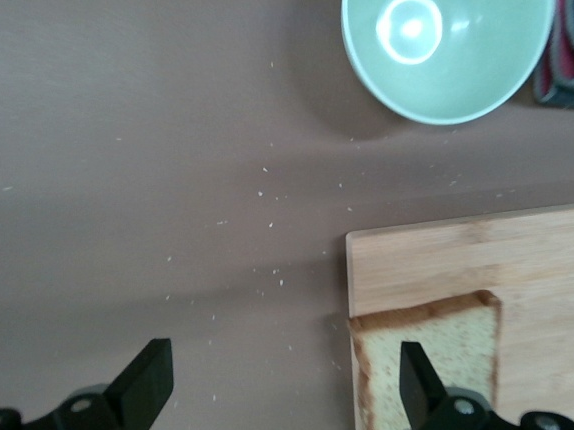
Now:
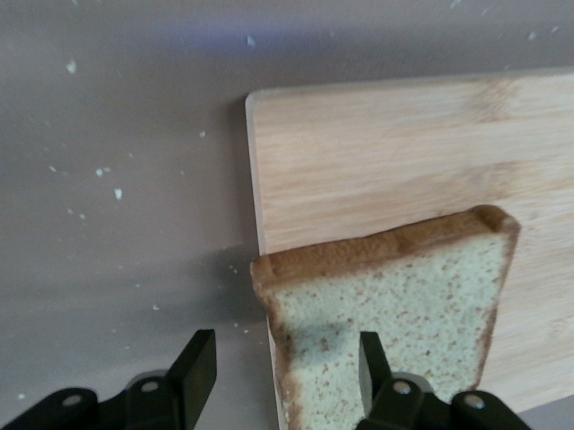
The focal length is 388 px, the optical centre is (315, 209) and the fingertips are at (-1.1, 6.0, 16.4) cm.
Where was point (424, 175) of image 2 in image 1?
[442, 273]
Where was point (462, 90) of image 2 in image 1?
[458, 228]
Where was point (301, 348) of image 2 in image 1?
[375, 372]
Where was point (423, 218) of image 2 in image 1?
[443, 297]
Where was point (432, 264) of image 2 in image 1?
[449, 324]
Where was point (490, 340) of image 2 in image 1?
[496, 380]
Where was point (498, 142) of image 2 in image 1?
[484, 254]
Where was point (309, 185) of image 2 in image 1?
[378, 278]
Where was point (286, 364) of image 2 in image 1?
[365, 381]
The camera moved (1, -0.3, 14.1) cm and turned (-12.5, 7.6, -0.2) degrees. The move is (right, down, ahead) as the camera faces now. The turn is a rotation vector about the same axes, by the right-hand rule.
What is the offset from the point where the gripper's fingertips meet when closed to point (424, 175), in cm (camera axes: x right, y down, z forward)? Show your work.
Same point in image 1: (442, 273)
Lens distortion: small
With the camera's turn undone = (442, 273) rotated by (12.5, -7.6, 0.2) degrees = (386, 187)
Shift in x = 386 − 424 = -38 px
Pixels from centre = 386 − 315 = 71 px
Depth = (focal length × move right − pixels from centre × move ahead) / shift = (388 × 1 − 71 × 14.1) / (-38) = (388 − 1001.1) / (-38) = -613.1 / (-38) = 16.1 cm
Right of the camera = (x − centre x) × depth / focal length = (424 − 315) × 16.1 / 388 = 4.5 cm
Down from the camera = (y − centre y) × depth / focal length = (175 − 209) × 16.1 / 388 = -1.4 cm
From the fingertips = (right, down, depth) − fingertips = (4.5, -1.4, 16.1) − (-1.1, 6.0, 16.4) = (5.6, -7.4, -0.3) cm
Would the fingertips close on that exact spot? no
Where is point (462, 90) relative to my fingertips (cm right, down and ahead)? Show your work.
Same point in image 1: (458, 228)
Lens distortion: small
With the camera's turn undone = (458, 228) rotated by (12.5, -7.6, 0.2) degrees = (403, 144)
Shift in x = 403 − 462 = -59 px
Pixels from centre = 403 − 315 = 88 px
Depth = (focal length × move right − pixels from centre × move ahead) / shift = (388 × 1 − 88 × 14.1) / (-59) = (388 − 1240.8) / (-59) = -852.8 / (-59) = 14.5 cm
Right of the camera = (x − centre x) × depth / focal length = (462 − 315) × 14.5 / 388 = 5.5 cm
Down from the camera = (y − centre y) × depth / focal length = (90 − 209) × 14.5 / 388 = -4.4 cm
From the fingertips = (right, down, depth) − fingertips = (5.5, -4.4, 14.5) − (-1.1, 6.0, 16.4) = (6.6, -10.4, -1.9) cm
Would the fingertips close on that exact spot? no
